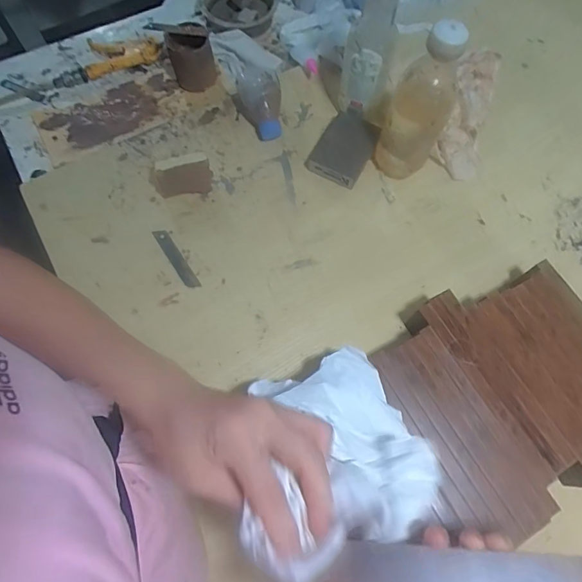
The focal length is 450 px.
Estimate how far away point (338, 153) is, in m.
0.63
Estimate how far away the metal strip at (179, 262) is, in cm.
58.7
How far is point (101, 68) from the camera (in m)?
0.70
